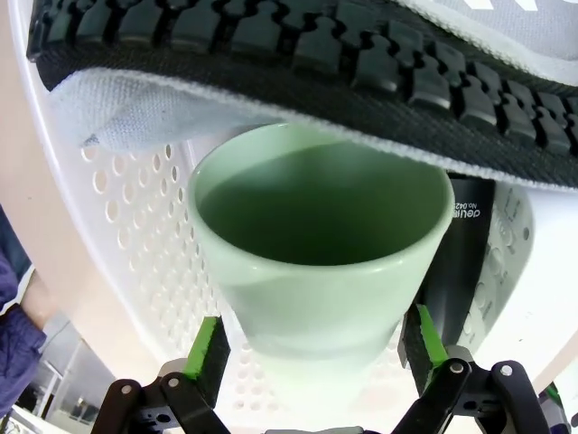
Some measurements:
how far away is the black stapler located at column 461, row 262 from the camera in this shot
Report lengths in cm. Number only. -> 13.1
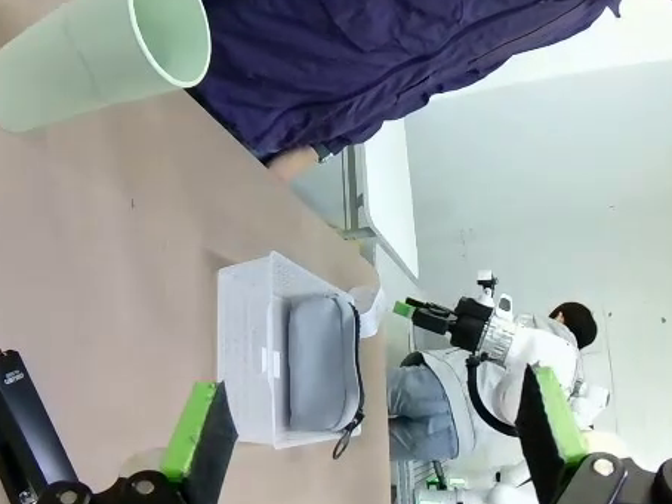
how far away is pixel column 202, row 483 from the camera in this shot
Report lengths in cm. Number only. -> 10.9
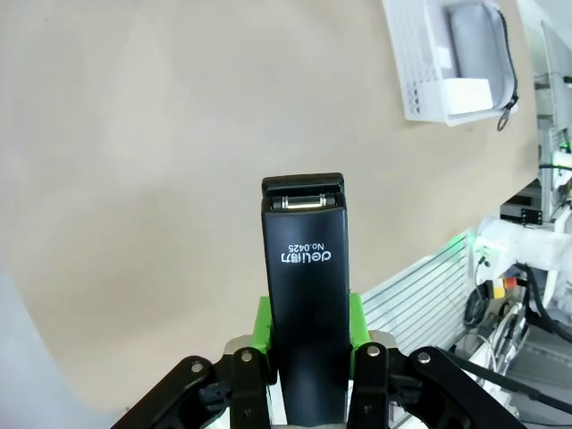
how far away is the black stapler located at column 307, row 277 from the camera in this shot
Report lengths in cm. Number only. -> 10.4
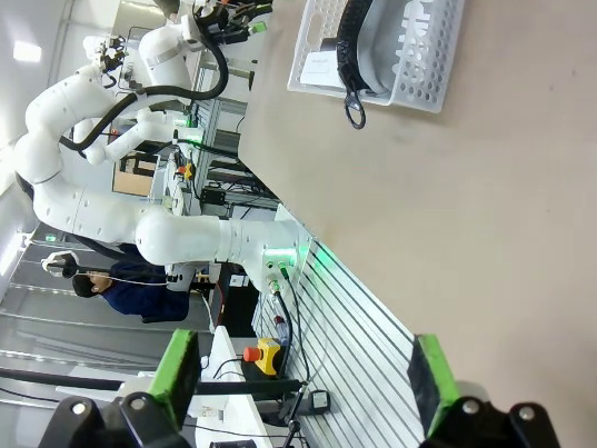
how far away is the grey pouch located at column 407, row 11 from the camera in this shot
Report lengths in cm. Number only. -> 37.2
